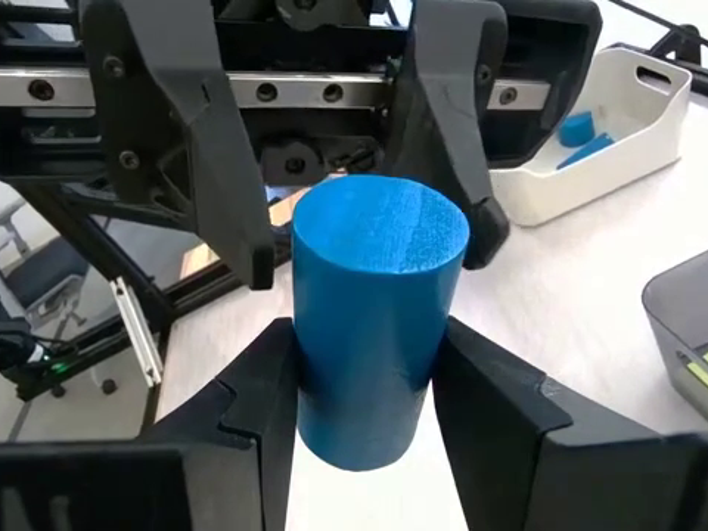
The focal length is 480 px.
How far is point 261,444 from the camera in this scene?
62 mm

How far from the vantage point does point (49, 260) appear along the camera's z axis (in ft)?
6.52

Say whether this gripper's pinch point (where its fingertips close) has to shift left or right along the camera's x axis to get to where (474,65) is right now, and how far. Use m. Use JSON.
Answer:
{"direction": "right", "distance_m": 0.026}

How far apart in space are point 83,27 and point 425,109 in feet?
0.26

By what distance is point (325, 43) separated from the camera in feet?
0.45

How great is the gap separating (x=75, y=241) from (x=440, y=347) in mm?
631

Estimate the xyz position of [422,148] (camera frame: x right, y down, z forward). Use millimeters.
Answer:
(16, -28, 115)

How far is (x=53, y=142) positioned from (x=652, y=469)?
15.8cm

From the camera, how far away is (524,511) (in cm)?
6.7

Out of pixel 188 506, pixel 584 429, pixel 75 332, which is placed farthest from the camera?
pixel 75 332

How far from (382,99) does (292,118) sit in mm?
28

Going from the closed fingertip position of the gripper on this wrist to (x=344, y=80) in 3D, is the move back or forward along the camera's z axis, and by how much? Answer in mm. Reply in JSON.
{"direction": "forward", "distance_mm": 31}

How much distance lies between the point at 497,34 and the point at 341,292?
0.10 meters

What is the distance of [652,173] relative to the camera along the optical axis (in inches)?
19.50

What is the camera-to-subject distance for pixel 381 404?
8.7 centimetres

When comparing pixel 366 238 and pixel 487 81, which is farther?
pixel 487 81

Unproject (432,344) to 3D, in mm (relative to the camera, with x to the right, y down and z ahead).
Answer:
(14, 14, 85)

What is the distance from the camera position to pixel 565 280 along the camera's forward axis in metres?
0.45

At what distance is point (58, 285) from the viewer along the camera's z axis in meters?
1.95

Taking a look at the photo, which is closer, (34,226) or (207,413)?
(207,413)

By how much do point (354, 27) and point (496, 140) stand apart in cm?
6.8

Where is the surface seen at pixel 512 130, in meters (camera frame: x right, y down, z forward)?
(0.056, -0.048, 0.173)

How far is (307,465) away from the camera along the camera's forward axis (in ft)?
1.39

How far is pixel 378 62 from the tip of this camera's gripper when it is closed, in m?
0.09

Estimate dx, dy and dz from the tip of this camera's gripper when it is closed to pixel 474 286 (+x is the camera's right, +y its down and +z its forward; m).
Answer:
(0.116, 0.003, 0.383)

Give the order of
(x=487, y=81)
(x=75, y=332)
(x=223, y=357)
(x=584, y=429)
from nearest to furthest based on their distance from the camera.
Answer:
1. (x=584, y=429)
2. (x=487, y=81)
3. (x=223, y=357)
4. (x=75, y=332)

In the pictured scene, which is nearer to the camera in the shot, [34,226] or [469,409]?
[469,409]
